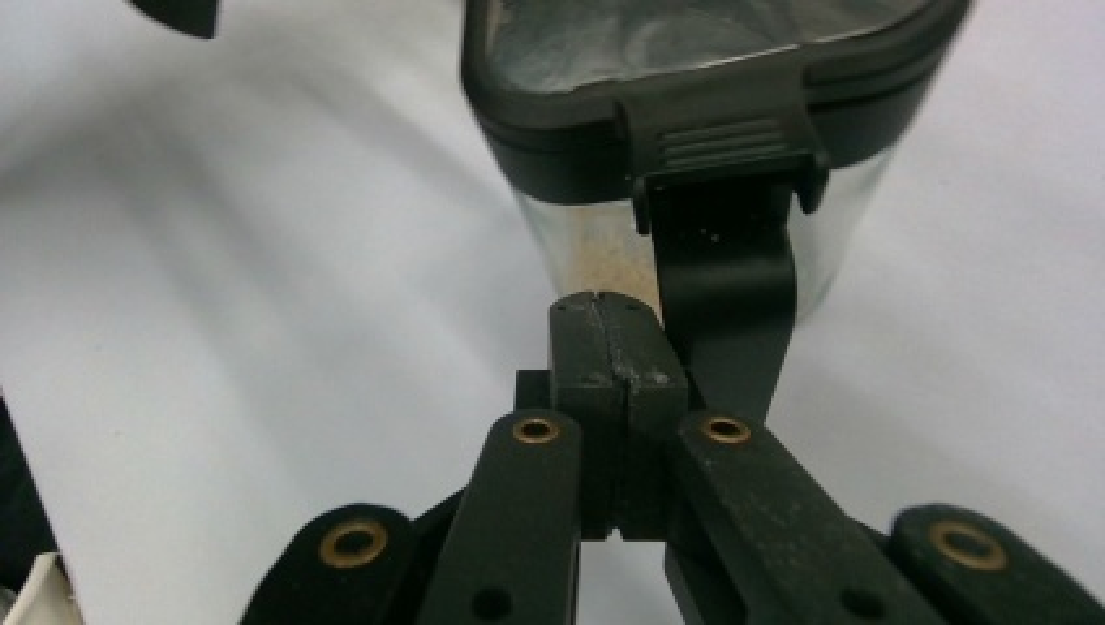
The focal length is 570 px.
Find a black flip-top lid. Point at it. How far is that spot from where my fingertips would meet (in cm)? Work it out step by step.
Where the fingertips would meet: at (596, 345), depth ≈ 11.2 cm
Black flip-top lid: at (639, 95), depth ≈ 8.3 cm
Forward = object depth - fingertip depth = 8.3 - 11.2 = -2.9 cm
Right of the fingertips ≈ 0.4 cm
Down from the fingertips ≈ -3.8 cm
Distance = √(forward² + right² + down²) = √((-2.9)² + 0.4² + (-3.8)²) = 4.8 cm
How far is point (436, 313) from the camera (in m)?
0.177
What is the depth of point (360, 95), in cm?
23.2
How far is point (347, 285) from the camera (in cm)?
19.0
